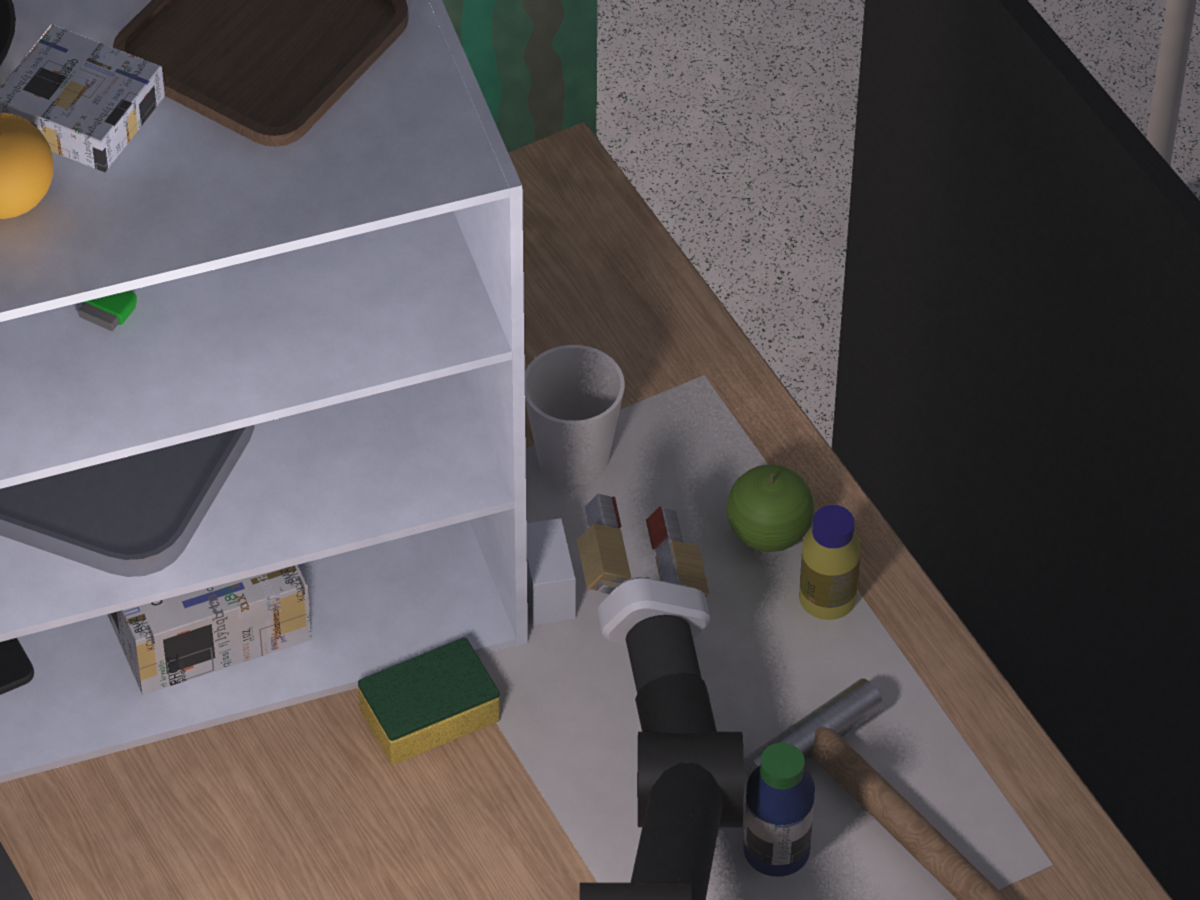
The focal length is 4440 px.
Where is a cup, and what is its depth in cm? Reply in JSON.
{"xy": [573, 411], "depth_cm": 334.4}
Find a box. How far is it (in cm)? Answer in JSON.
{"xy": [83, 95], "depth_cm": 285.5}
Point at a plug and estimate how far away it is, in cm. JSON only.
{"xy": [109, 309], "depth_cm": 298.1}
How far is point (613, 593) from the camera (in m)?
3.120
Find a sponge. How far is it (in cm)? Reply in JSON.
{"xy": [429, 700], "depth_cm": 316.1}
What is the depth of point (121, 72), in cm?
286.8
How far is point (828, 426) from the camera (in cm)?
430.0
